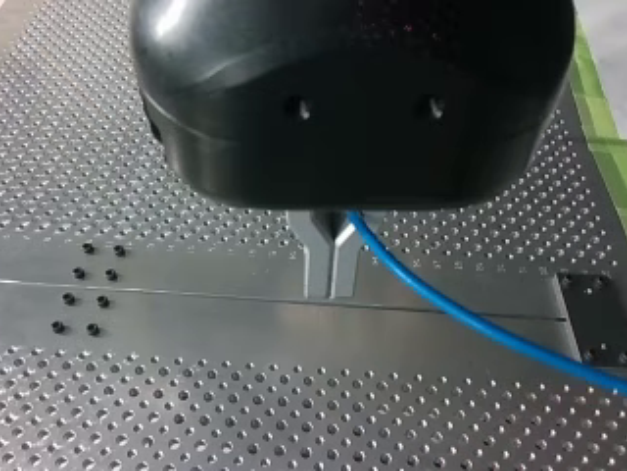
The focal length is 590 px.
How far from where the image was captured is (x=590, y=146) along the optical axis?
71.3 cm

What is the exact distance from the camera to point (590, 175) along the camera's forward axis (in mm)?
677

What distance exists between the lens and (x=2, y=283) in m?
0.533

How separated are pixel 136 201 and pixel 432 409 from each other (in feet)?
1.170

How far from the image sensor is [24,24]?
831 millimetres

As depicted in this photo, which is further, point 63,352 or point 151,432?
point 63,352

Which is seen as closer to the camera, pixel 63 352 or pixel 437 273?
pixel 63 352

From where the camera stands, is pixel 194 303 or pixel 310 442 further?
pixel 194 303

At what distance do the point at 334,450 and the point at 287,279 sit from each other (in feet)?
0.547

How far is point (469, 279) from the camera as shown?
0.569 m

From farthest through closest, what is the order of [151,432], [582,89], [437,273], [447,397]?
[582,89] > [437,273] > [447,397] > [151,432]

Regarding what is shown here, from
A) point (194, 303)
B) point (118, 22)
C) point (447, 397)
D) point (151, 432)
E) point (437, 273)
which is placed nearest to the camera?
point (151, 432)

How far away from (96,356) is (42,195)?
213mm

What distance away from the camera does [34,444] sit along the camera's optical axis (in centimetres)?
43.5

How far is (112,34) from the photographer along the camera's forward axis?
2.712 feet

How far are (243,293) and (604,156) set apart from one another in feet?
1.475

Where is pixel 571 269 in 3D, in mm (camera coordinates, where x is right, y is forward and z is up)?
(246, 583, -33)

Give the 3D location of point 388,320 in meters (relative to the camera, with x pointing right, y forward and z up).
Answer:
(0.067, 0.531, -0.076)

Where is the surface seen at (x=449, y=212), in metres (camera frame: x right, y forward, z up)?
(0.141, 0.628, 0.023)

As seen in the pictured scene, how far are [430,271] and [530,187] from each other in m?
0.175

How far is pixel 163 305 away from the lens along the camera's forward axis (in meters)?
0.528

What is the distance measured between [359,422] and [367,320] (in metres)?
0.097

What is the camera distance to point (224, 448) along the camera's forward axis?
0.448 m
